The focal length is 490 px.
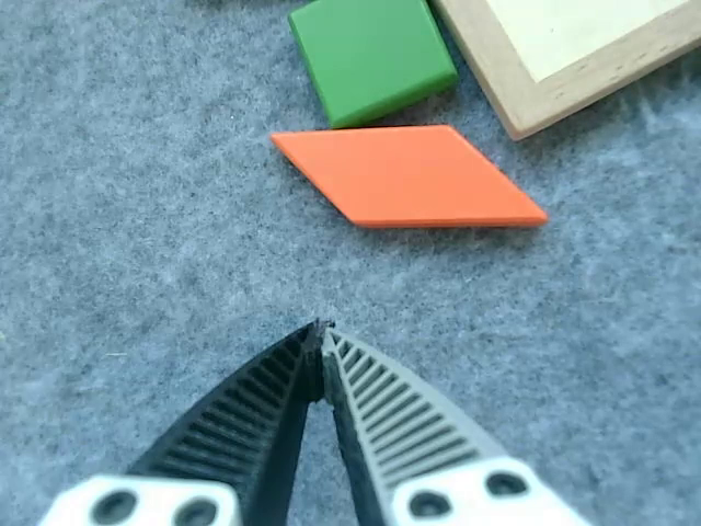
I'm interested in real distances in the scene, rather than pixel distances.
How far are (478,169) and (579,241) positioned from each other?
0.032 m

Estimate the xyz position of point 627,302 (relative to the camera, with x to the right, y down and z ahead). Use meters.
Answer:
(0.068, 0.009, 0.122)

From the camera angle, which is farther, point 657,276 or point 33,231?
point 33,231

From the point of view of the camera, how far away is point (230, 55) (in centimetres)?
14.8

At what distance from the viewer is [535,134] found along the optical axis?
13.0 cm

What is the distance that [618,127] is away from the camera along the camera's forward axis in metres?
0.126

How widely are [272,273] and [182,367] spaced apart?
38mm

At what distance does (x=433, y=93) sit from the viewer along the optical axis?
0.420 ft

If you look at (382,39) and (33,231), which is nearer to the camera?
(382,39)

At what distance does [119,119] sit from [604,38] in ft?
0.453

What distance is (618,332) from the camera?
122 mm

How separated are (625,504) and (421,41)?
0.407 ft

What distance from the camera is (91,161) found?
0.154 metres

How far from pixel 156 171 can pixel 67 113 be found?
37 mm

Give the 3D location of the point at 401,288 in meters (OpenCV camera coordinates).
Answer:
(0.013, 0.006, 0.134)

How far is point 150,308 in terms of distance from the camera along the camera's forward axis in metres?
0.147

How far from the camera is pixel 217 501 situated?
0.235 feet

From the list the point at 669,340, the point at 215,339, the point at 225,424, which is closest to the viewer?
the point at 225,424

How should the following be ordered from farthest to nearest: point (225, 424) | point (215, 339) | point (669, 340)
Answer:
point (215, 339)
point (669, 340)
point (225, 424)

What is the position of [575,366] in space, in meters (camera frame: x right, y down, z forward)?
(0.056, 0.025, 0.124)

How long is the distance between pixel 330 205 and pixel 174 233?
4.8cm

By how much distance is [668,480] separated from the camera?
11.8 centimetres
